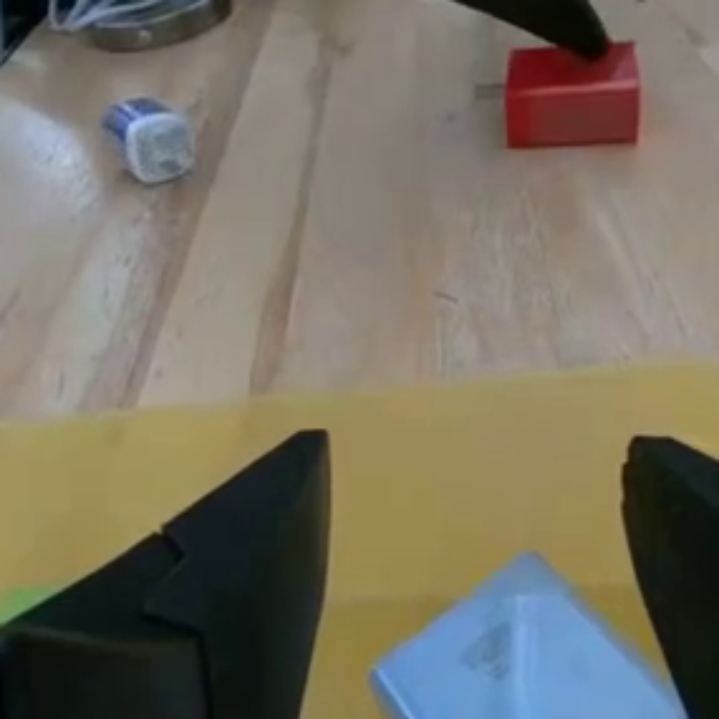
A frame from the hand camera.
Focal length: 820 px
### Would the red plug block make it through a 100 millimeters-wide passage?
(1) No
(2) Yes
(2) Yes

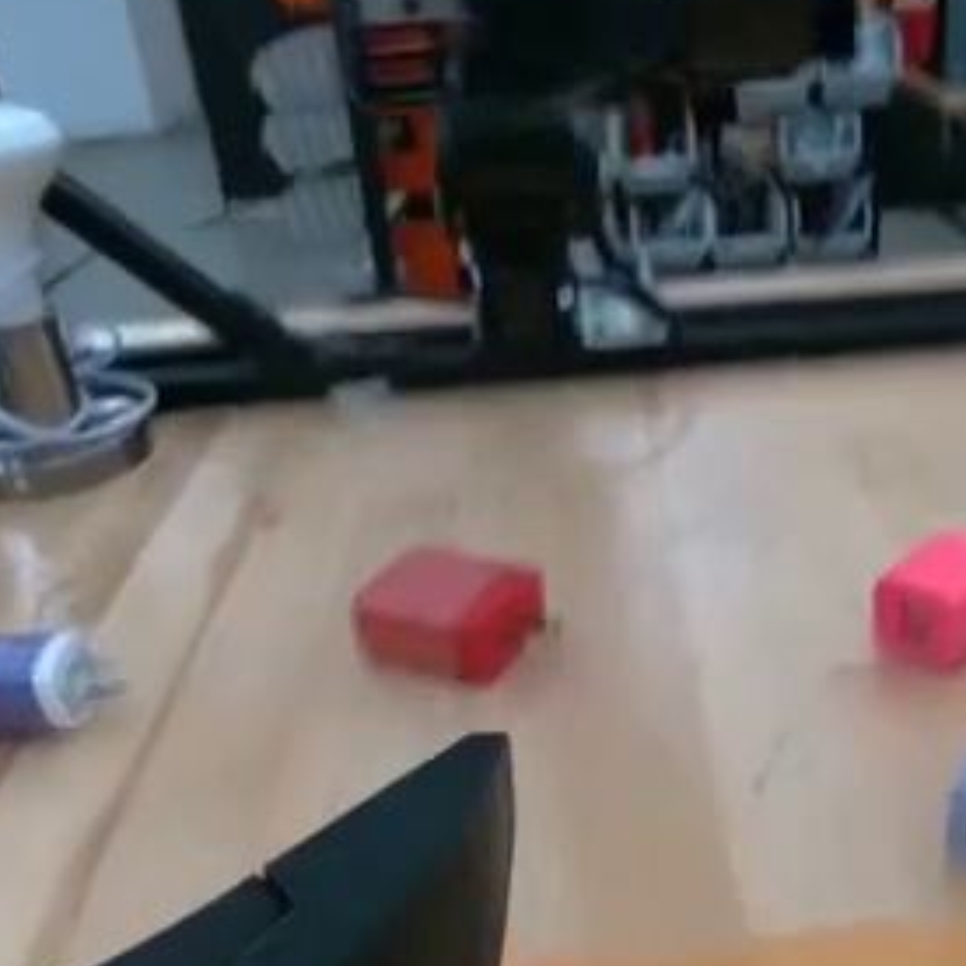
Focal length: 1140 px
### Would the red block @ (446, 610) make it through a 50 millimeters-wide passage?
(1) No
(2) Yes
(1) No

